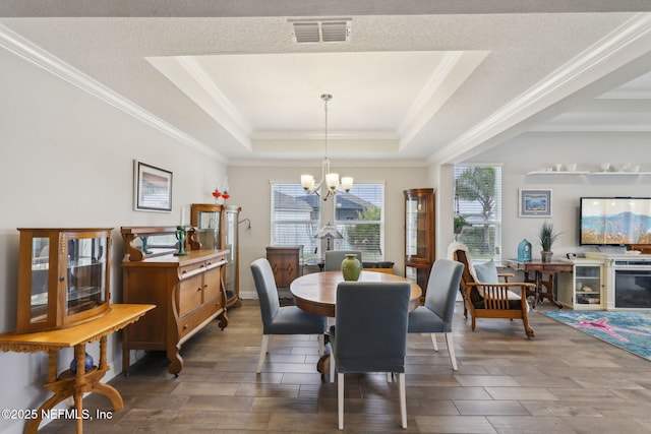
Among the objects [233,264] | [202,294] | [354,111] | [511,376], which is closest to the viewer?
[511,376]

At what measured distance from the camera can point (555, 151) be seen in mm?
5152

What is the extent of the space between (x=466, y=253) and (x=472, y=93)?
6.74 ft

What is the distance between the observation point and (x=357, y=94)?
3352mm

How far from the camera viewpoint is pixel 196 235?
4.00 m

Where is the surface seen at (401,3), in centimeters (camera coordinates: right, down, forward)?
(33, -93, 135)

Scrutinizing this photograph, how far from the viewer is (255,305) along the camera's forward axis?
4.94 meters

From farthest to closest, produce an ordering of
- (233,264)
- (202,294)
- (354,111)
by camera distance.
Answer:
1. (233,264)
2. (354,111)
3. (202,294)

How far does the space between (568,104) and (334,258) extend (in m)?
2.75

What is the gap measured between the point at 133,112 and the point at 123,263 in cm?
139

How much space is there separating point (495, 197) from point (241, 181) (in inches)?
171

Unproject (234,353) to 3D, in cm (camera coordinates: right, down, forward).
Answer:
(-92, 137, 313)

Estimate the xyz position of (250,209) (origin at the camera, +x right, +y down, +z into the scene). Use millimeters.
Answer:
(-1323, -126, 5512)

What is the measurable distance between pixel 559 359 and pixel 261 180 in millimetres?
4665

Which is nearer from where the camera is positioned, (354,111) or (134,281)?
(134,281)

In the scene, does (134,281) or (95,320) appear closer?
(95,320)

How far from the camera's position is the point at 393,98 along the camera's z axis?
345cm

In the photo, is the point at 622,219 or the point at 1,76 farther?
the point at 622,219

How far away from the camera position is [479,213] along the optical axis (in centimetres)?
519

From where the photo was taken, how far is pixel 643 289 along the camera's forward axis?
4594mm

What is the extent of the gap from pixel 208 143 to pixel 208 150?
0.26 metres

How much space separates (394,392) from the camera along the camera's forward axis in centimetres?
242

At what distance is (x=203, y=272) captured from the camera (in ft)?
10.9
